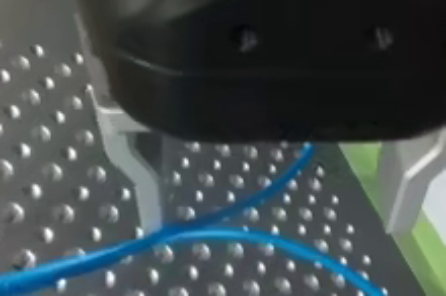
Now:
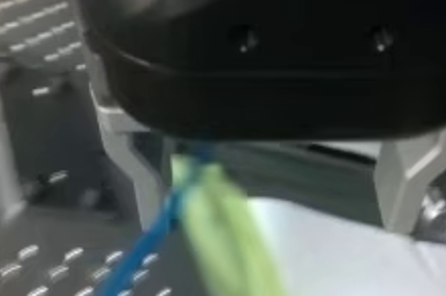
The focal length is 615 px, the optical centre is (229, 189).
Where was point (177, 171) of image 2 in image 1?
hidden
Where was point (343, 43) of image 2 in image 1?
on the gripper
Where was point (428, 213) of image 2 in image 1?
out of view
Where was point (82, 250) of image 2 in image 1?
hidden
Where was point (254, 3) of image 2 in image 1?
on the gripper
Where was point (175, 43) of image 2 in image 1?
on the gripper
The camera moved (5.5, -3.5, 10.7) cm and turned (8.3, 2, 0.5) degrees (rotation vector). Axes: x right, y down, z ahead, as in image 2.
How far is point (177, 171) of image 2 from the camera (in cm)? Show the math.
In image 1: hidden, so can't triangulate
Estimated depth ≈ 34.7 cm
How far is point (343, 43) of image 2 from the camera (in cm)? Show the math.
In image 1: it moves with the camera, so can't triangulate
Estimated depth ≈ 8.4 cm
